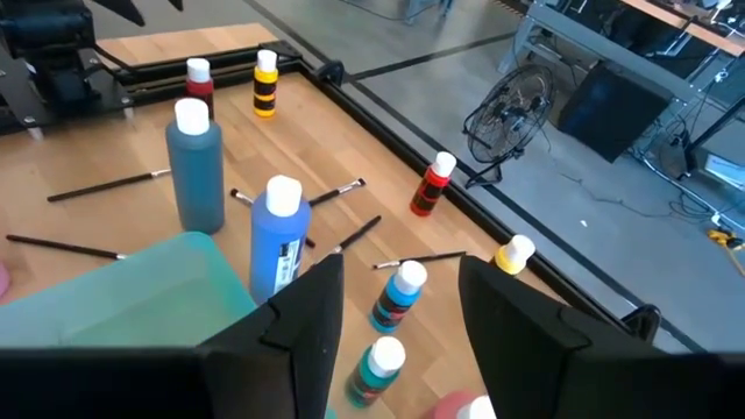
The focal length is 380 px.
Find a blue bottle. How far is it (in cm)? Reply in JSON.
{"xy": [281, 210], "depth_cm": 30.3}
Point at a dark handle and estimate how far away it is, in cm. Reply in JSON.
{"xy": [128, 180], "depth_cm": 45.6}
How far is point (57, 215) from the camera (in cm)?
40.8
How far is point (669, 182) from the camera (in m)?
2.58
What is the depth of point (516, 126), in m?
1.87
